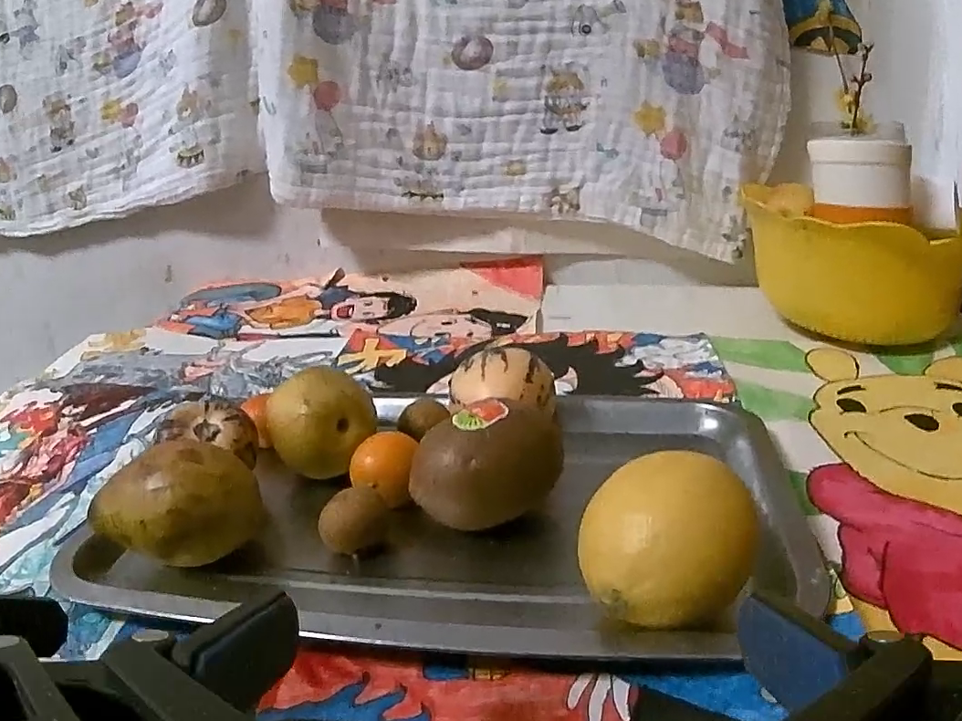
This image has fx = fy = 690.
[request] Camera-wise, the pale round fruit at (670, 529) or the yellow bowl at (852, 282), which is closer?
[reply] the pale round fruit
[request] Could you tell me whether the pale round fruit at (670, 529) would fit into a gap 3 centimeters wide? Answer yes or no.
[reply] no
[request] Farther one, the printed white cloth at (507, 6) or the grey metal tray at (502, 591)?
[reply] the printed white cloth
